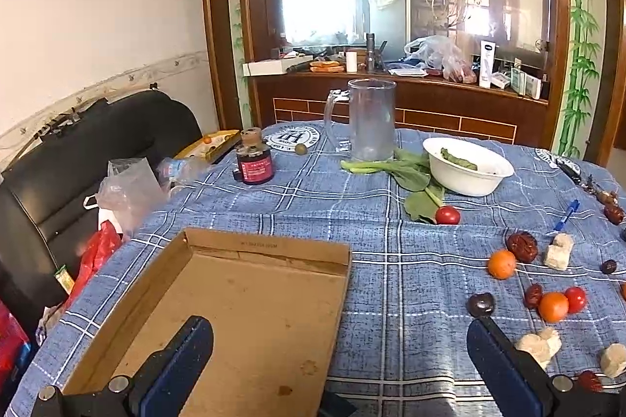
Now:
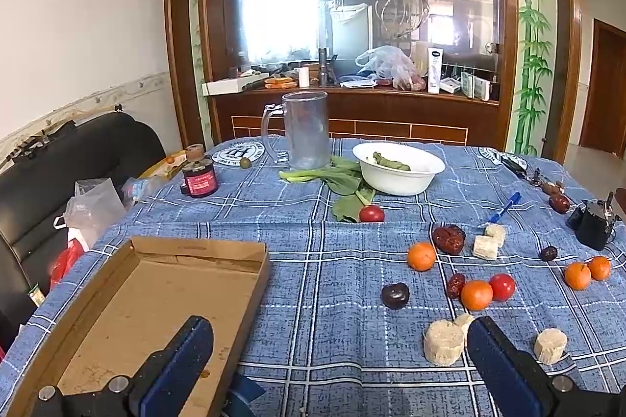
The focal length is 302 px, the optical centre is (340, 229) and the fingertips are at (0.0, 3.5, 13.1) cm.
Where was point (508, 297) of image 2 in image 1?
[579, 310]
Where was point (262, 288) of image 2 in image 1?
[344, 293]
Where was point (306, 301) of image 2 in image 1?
[390, 308]
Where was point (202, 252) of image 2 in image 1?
[271, 249]
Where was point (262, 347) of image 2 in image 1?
[348, 360]
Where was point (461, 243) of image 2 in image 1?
[535, 252]
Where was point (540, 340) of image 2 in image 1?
[609, 355]
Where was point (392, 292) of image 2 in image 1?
[480, 302]
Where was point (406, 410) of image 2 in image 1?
out of view
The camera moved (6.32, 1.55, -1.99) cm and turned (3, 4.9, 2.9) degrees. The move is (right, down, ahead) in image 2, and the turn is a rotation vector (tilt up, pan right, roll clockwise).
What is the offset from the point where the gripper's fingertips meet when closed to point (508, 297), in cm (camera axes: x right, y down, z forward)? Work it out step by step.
Same point in image 1: (579, 310)
Lens distortion: too large to triangulate
Estimated depth ~ 27.2 cm
Right of the camera ~ 17.3 cm
Down from the camera ~ 7.0 cm
Offset = (right, down, depth) - fingertips = (17.3, 7.0, 27.2) - (0.0, 3.5, 13.1) = (17.3, 3.5, 14.1) cm
If I closed now, would that point be between the fingertips? no
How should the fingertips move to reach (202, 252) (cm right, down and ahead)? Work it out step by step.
Same point in image 1: (271, 249)
Lens distortion: too large to triangulate
Estimated depth ~ 32.5 cm
Right of the camera ~ -16.2 cm
Down from the camera ~ 2.6 cm
Offset = (right, down, depth) - fingertips = (-16.2, 2.6, 32.5) - (0.0, 3.5, 13.1) = (-16.2, -0.9, 19.4) cm
If I closed now, would that point be between the fingertips? no
